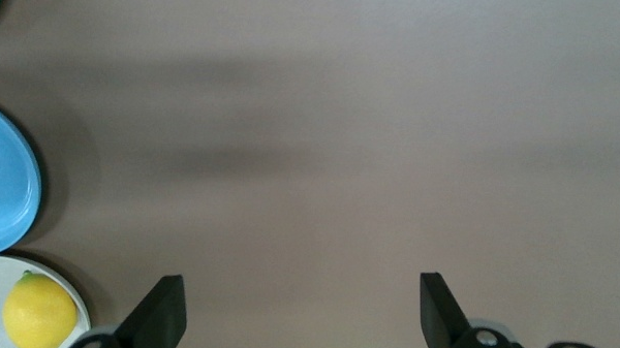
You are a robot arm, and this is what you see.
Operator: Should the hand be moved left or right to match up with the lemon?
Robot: left
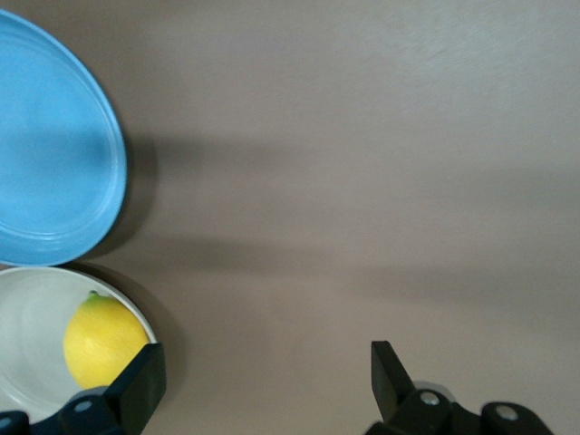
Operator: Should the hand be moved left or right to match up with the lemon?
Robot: left
